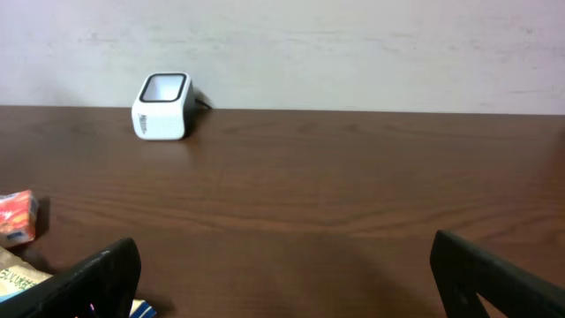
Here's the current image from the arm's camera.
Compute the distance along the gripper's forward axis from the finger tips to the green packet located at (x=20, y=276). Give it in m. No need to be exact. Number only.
0.09
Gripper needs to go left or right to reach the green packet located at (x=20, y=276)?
left
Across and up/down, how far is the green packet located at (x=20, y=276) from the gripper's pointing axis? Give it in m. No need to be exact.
0.20 left, 0.10 down
